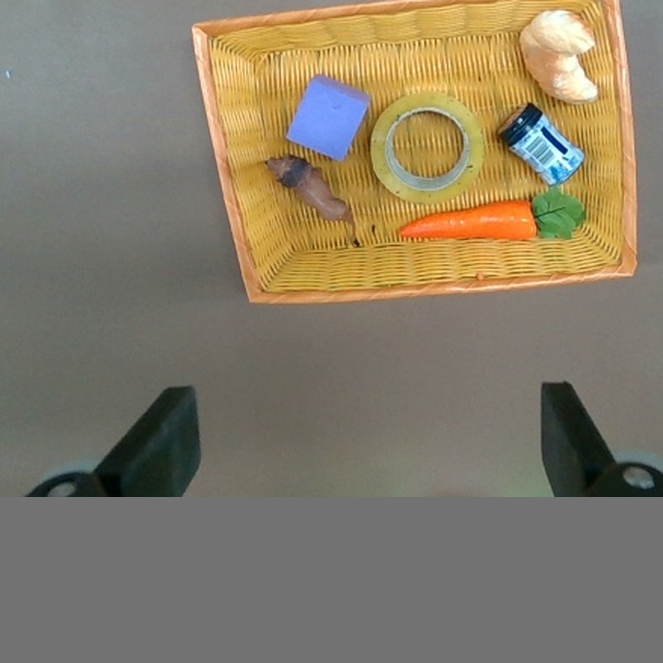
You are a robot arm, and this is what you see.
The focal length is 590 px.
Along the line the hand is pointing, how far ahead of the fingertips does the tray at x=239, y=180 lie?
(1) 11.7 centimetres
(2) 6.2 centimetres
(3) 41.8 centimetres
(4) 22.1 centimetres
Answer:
3
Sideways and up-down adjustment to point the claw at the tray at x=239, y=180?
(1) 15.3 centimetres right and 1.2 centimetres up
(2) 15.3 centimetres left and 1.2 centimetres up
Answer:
2
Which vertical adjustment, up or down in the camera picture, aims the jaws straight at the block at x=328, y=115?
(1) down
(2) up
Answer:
2
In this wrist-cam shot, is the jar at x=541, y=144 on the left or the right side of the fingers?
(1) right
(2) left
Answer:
1
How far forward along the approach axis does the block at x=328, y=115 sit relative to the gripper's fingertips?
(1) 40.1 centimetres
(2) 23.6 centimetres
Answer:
1
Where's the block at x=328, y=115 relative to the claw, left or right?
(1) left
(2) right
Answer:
1
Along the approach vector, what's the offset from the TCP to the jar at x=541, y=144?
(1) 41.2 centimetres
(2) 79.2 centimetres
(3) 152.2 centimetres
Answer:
1
